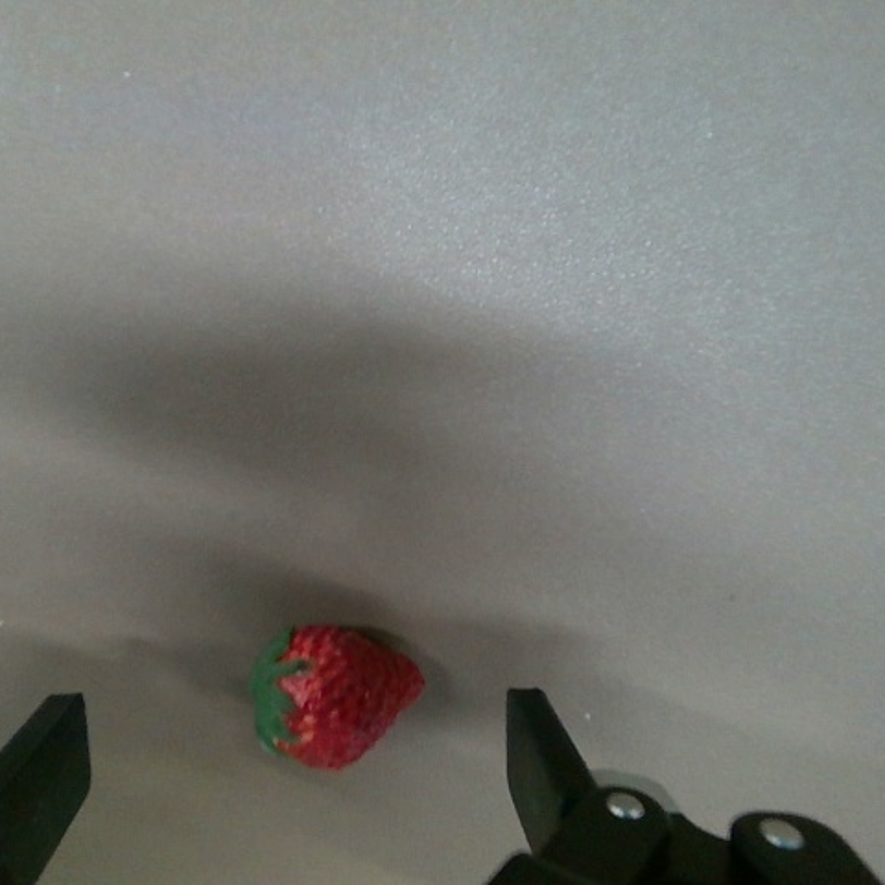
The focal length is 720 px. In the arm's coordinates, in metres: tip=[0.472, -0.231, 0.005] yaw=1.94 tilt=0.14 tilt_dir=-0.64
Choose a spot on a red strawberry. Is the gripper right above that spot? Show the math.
Red strawberry: at (330, 686)
Going straight down, the gripper lands at: (298, 705)
Error right in the picture ≈ 0.008 m
Error up in the picture ≈ 0.008 m
Picture right, in the arm's axes = (cos(yaw), sin(yaw)) = (cos(1.94), sin(1.94)) = (-0.361, 0.933)
Picture up, in the arm's axes = (-sin(yaw), cos(yaw)) = (-0.933, -0.361)
Move = error right × picture right + error up × picture up = 0.008 × (-0.361, 0.933) + 0.008 × (-0.933, -0.361) = (-0.010, 0.005) m
Target = tip + move = (0.472, -0.231) + (-0.010, 0.005) = (0.462, -0.226) m
Distance to move = √((-0.010)² + 0.005²) = 0.011 m
Lined up (within 0.02 m)? 0.011 < 0.02, so yes
